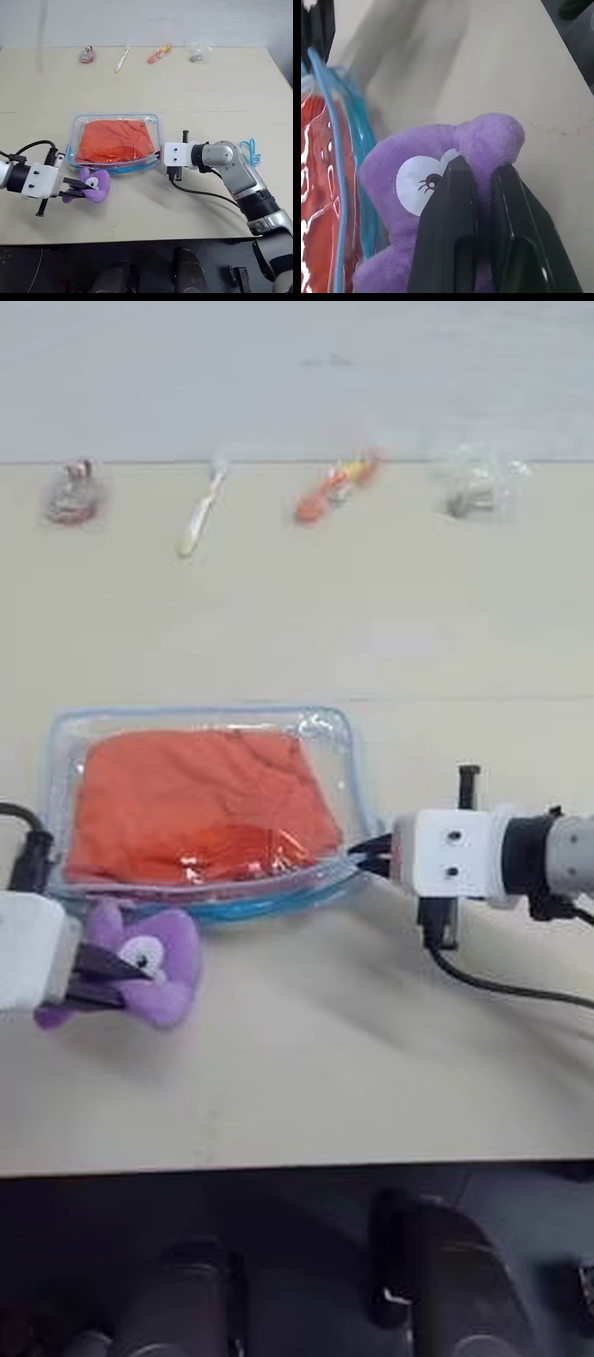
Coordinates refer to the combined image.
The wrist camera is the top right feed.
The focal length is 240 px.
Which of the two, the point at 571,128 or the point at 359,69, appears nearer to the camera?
the point at 571,128

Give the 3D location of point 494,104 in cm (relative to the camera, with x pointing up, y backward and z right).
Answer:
(3.7, -21.1, 4.2)

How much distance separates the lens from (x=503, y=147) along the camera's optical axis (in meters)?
0.082

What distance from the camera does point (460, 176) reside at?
0.074m

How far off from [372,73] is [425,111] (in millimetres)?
89

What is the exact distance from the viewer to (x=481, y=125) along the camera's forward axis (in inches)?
3.67

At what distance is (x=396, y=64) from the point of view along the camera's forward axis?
26.7 centimetres

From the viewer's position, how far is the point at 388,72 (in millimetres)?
266

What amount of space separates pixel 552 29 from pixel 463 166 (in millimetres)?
212

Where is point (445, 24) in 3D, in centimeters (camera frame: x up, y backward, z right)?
(13.8, -27.2, -0.2)

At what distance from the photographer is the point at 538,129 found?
0.624 ft

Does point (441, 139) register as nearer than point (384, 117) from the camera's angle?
Yes

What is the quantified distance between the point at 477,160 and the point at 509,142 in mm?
13

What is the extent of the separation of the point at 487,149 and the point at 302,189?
0.133m

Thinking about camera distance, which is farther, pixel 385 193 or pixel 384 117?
pixel 384 117

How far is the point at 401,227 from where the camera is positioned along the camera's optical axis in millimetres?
93

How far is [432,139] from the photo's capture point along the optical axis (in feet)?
0.342
